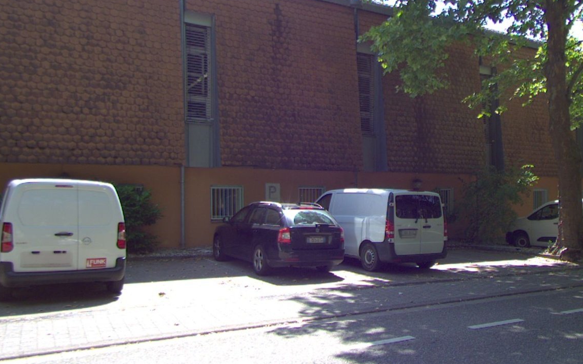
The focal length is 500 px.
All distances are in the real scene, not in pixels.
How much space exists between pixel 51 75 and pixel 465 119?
13.4m

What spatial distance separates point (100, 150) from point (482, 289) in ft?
30.0

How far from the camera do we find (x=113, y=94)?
41.8 feet

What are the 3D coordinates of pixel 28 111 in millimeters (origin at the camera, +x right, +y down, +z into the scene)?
(-5866, -1502, 11889)

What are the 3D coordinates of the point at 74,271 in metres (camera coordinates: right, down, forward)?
(-3.21, 1.29, 7.72)

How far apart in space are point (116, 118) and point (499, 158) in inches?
539

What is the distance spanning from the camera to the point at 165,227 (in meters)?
13.9

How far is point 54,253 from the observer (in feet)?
25.1

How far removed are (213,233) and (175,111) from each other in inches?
137

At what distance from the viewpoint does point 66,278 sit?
771 cm

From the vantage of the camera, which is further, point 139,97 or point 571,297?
point 139,97

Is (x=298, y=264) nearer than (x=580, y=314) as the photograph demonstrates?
No

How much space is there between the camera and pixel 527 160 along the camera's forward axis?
19.5 metres

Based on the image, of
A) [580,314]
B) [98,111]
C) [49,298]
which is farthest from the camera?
[98,111]

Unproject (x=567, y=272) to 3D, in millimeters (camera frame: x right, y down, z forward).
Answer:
(6254, 1969, 10953)

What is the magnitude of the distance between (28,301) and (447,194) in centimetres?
1487

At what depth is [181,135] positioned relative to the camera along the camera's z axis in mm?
13423

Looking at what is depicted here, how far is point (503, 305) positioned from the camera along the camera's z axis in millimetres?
7428

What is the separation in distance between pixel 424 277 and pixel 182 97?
8046 millimetres

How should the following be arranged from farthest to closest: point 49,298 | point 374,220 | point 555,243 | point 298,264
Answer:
1. point 555,243
2. point 374,220
3. point 298,264
4. point 49,298

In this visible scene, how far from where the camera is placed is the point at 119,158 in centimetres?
1264

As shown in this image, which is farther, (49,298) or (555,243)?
(555,243)

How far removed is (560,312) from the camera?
697cm
